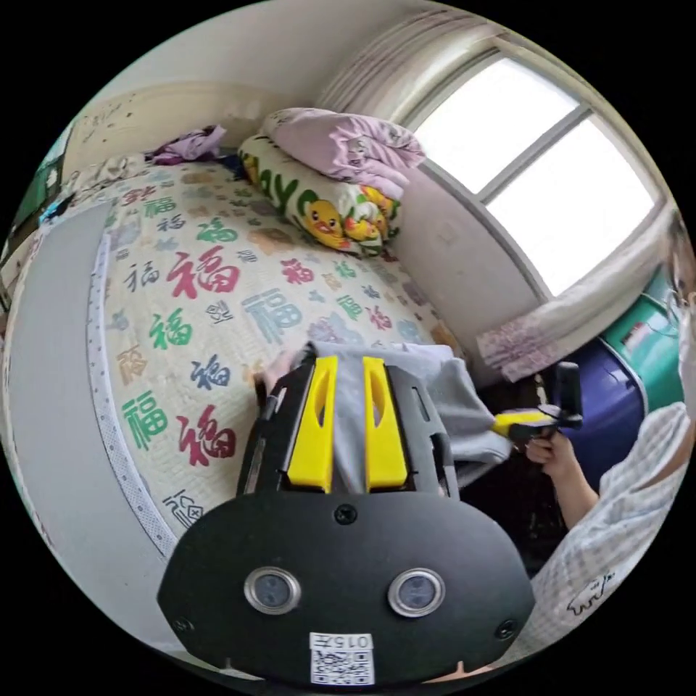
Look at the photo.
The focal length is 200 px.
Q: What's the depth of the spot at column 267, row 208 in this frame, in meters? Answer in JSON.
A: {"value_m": 0.788}
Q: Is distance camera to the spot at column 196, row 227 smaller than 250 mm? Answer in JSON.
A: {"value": false}
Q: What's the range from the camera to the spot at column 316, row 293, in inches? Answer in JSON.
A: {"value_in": 26.4}
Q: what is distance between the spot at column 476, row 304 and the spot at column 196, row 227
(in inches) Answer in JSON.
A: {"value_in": 53.3}
